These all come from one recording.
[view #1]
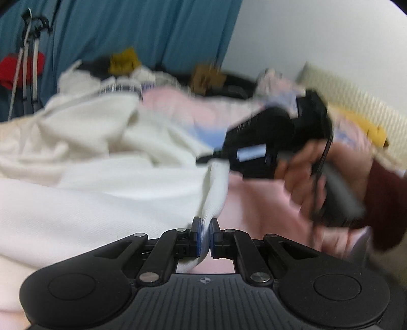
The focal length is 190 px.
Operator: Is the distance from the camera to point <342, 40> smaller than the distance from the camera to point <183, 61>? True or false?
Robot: True
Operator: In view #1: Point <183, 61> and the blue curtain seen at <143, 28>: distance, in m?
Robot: Approximately 0.506 metres.
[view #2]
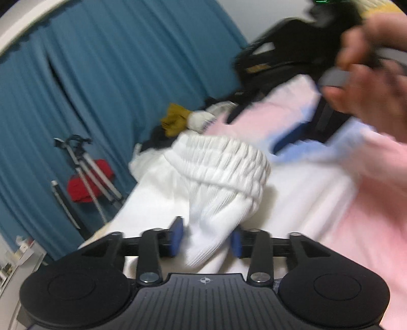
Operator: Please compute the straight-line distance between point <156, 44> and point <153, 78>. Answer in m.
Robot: About 0.270 metres apart.
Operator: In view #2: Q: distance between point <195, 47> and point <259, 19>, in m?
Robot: 0.562 metres
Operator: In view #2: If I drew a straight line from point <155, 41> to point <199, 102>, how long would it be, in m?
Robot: approx 0.564 metres
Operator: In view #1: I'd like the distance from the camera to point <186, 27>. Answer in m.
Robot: 1.257 metres.
